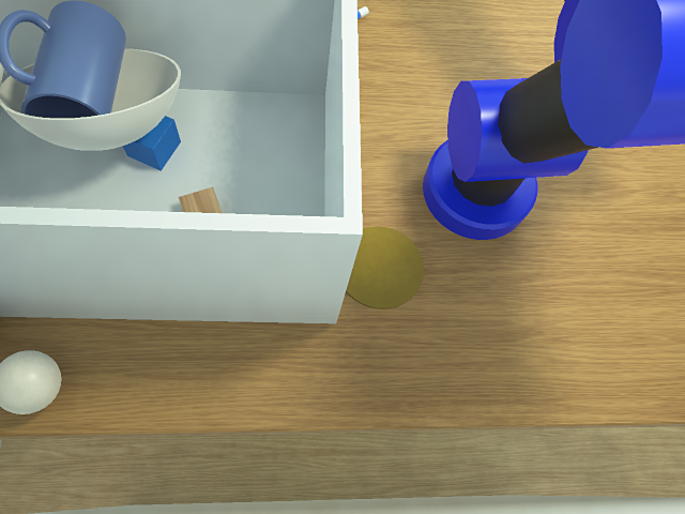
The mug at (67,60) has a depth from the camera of 493 millimeters.
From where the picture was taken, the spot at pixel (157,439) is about 1398 millimeters away.
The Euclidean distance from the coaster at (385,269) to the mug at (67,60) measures 364 millimeters.
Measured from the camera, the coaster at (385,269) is 608 millimeters away.
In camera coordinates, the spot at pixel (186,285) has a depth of 473 millimeters.
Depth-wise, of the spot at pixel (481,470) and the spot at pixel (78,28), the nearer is the spot at pixel (78,28).
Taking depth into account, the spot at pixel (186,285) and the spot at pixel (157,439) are 1073 millimeters apart.
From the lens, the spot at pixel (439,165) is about 628 millimeters away.
